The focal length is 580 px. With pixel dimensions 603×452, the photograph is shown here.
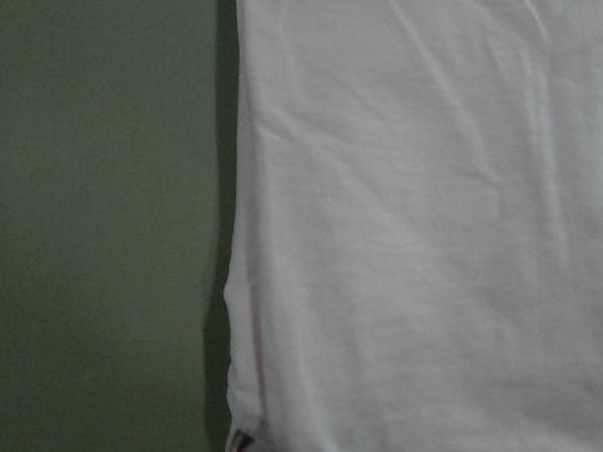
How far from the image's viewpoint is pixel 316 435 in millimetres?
155

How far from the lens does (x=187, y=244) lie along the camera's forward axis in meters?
0.165

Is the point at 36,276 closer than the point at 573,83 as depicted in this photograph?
Yes

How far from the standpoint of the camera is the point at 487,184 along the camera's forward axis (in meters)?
0.179

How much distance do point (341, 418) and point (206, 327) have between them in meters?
0.044

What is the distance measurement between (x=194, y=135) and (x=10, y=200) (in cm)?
5.3

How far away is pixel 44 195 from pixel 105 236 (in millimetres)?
21

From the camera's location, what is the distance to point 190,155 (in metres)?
0.169

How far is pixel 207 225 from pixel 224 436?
0.057 meters

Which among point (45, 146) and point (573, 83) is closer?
point (45, 146)

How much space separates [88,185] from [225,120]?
43 millimetres

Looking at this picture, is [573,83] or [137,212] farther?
[573,83]

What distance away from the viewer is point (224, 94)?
0.569 feet

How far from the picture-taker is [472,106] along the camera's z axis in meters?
0.182

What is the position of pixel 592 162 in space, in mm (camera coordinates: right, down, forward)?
(93, -20, 184)

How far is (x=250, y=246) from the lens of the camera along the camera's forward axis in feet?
0.536

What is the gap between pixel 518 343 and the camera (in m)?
0.172

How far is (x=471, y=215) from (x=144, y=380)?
0.106 meters

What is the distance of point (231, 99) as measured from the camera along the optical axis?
173 mm

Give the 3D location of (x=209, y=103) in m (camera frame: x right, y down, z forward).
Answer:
(-0.028, -0.037, 0.172)

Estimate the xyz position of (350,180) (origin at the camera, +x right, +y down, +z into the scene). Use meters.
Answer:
(0.015, -0.014, 0.173)
